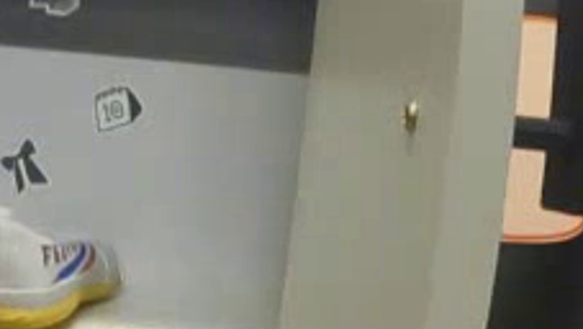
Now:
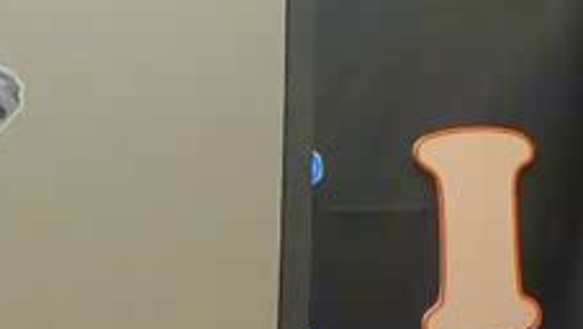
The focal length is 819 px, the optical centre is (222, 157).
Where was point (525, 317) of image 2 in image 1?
[572, 220]
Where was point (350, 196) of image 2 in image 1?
hidden
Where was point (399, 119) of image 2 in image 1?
hidden
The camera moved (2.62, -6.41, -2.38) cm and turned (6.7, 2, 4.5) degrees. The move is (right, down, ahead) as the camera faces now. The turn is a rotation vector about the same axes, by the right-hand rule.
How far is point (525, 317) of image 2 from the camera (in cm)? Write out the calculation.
In image 1: (572, 220)
Lens distortion: too large to triangulate
Estimated depth ≈ 99.6 cm
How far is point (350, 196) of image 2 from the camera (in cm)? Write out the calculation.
In image 1: hidden, so can't triangulate
Estimated depth ≈ 101.9 cm
